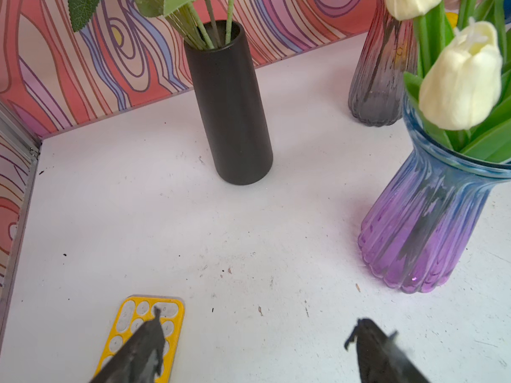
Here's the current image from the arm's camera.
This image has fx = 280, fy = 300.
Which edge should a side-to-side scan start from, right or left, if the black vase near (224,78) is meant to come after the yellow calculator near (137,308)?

Left.

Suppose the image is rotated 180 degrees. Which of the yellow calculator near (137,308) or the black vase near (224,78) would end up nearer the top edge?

The yellow calculator.

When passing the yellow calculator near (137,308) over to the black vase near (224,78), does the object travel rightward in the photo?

Yes.

